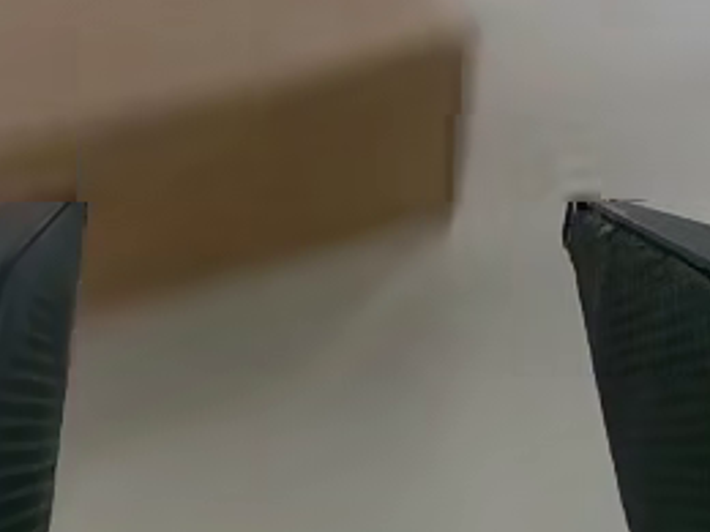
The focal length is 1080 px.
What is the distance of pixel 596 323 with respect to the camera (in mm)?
104

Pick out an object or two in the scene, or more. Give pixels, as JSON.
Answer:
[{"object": "box", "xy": [72, 61]}]

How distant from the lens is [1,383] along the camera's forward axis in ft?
0.23

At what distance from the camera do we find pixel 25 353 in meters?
0.07

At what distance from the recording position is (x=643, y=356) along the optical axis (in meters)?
0.09

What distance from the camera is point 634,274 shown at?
0.09m

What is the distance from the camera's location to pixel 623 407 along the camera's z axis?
0.10 metres

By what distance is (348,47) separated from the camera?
0.527 feet

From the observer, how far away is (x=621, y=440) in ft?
0.33
